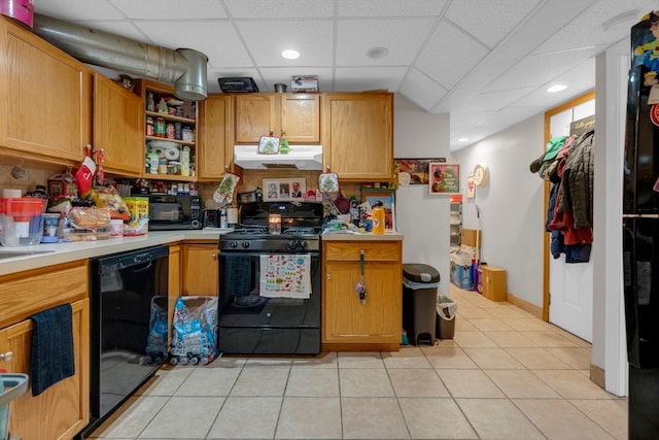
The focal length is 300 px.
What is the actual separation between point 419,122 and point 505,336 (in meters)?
2.16

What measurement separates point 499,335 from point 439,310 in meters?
0.64

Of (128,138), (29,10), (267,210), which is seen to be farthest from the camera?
(267,210)

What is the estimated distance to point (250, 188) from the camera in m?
2.91

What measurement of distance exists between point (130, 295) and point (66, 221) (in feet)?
1.96

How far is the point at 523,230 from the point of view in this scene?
344cm

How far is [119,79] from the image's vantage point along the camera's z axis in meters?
2.32

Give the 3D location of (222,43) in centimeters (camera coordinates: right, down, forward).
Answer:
(-74, -122, 207)

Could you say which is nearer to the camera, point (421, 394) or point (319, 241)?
point (421, 394)

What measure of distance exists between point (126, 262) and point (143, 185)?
1.17 meters

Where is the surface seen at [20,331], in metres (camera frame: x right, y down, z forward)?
(-1.16, 0.42, 1.12)

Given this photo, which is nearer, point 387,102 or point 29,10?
point 29,10

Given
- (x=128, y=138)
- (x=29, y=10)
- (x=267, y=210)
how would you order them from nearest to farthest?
(x=29, y=10)
(x=128, y=138)
(x=267, y=210)

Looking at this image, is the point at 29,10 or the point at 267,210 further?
the point at 267,210

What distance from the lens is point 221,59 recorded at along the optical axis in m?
2.28

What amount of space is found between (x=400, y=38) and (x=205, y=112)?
174 cm

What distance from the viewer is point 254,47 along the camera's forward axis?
6.95ft

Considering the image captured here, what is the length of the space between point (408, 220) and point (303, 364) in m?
1.69

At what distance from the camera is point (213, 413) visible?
162 cm

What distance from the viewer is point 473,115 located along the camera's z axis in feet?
10.6

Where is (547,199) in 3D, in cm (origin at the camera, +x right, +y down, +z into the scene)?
(225, -21, 308)

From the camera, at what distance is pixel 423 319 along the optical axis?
2.45 m

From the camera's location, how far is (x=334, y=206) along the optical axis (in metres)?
2.86
